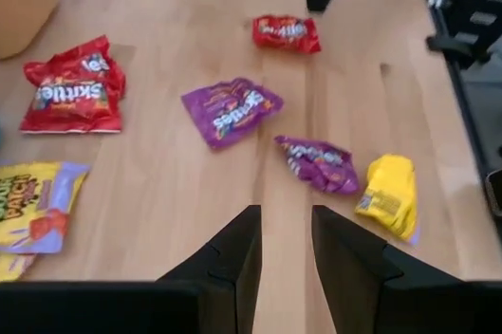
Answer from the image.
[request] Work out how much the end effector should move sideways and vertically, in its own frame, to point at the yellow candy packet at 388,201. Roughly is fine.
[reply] To center the yellow candy packet at 388,201 on the tool axis, the gripper moves 9 cm right and 6 cm down.
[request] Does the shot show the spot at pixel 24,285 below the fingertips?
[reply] Yes.
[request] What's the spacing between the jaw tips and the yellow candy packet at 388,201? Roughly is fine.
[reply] Roughly 18 cm.
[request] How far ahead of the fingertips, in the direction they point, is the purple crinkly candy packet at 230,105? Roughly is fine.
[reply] About 21 cm, forward only.
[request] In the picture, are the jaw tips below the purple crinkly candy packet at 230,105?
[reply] Yes.
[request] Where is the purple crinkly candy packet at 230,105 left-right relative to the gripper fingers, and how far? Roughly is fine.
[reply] For the purple crinkly candy packet at 230,105: 4 cm left.
